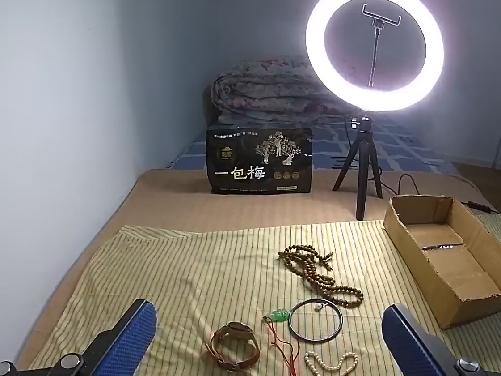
from the camera's view, the open cardboard box at 454,259 is, relative to the green pendant, on the right.
the on-screen vertical direction for getting the brown-strapped watch to the striped cloth at 158,264 is up
For the open cardboard box at 454,259 versus the brown-strapped watch in the camera frame, the vertical direction is up.
If the striped cloth at 158,264 were picked up and set down at the black bag at 259,161, it would have traveled across the image to the right.
Since the striped cloth at 158,264 won't move, the brown-strapped watch must go to the left in the image to meet it.
In image terms, the vertical direction the black bag at 259,161 must move to reach the green pendant is down.
